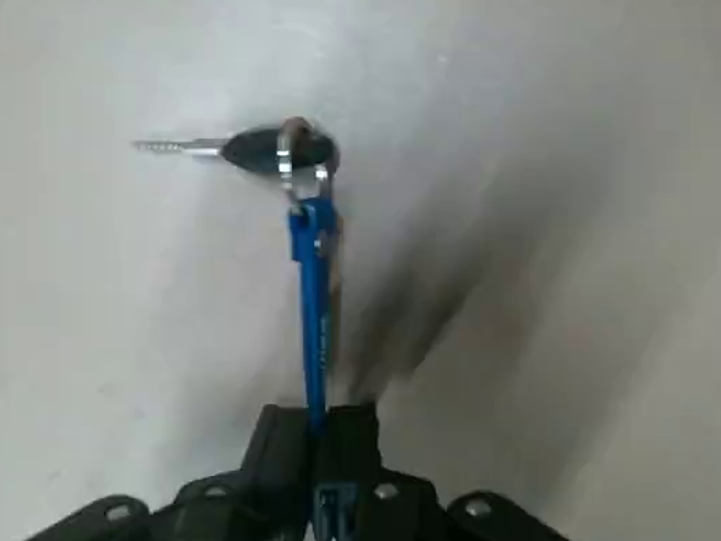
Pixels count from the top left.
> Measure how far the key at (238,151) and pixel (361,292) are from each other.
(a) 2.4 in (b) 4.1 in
(a) 2.4 in
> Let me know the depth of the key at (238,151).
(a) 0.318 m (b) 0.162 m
(b) 0.162 m
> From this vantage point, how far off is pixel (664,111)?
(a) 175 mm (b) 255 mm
(a) 175 mm
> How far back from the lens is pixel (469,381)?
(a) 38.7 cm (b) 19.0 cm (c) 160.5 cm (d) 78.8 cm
(b) 19.0 cm
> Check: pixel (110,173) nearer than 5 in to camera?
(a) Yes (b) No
(b) No
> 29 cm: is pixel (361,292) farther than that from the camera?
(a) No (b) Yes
(a) No
